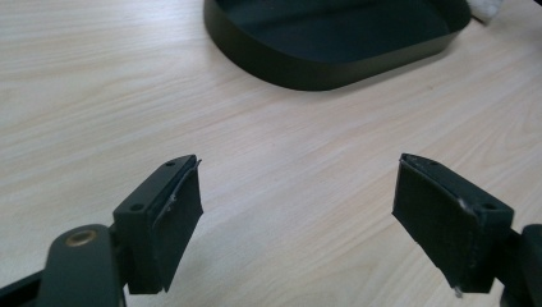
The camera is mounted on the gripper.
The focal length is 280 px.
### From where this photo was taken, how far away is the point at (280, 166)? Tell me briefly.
17.2 centimetres.

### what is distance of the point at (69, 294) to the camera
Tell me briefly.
Its depth is about 4.8 centimetres.

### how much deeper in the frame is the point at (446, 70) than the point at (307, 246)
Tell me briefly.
12.6 centimetres, approximately.

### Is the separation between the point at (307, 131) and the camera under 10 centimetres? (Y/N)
N

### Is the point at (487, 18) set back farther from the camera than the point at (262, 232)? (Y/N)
Y

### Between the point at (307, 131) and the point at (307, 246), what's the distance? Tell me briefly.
Best guess: 7.8 centimetres.

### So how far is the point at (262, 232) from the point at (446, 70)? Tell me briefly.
About 25.5 centimetres apart.

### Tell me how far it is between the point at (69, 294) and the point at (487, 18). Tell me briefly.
About 47.2 centimetres, straight-line.

